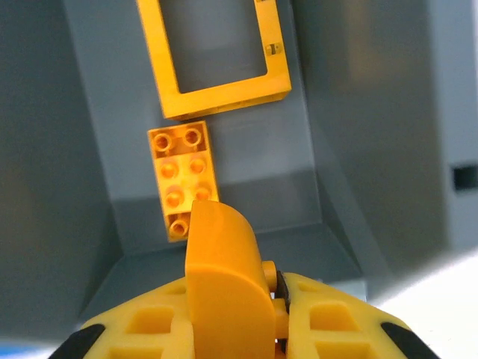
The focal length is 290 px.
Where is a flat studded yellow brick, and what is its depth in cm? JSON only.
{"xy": [183, 183], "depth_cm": 16.1}
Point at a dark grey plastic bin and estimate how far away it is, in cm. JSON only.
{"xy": [89, 149], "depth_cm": 16.6}
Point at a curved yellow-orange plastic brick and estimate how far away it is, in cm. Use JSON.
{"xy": [223, 277], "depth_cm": 6.1}
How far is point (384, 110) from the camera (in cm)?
8.8
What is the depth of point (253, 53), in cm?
16.8
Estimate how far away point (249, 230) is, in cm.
8.2
